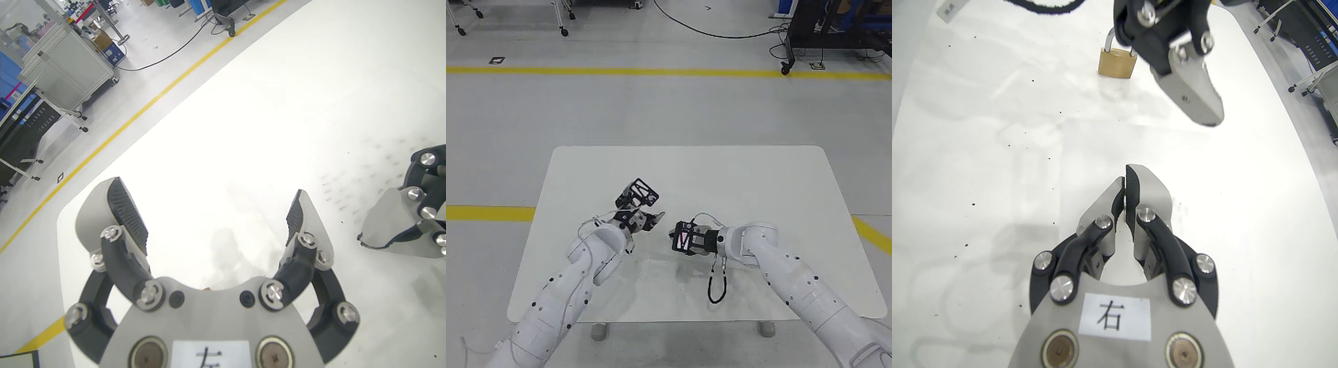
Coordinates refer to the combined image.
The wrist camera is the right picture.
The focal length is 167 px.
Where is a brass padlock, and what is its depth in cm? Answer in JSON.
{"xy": [1116, 64], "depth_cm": 20.5}
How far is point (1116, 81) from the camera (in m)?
0.222
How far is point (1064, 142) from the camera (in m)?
0.177
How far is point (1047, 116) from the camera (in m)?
0.182
